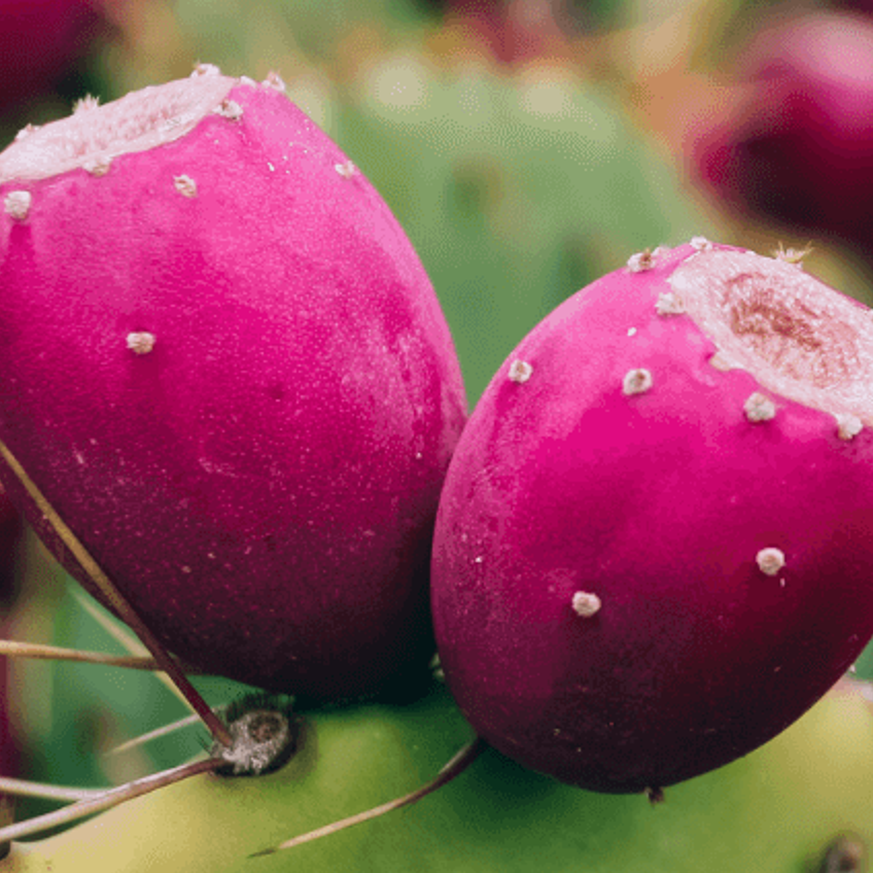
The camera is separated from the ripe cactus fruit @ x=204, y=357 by 30.3 cm.
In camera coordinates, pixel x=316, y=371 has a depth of 30.9 cm.
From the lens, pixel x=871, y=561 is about 30.1 cm away.
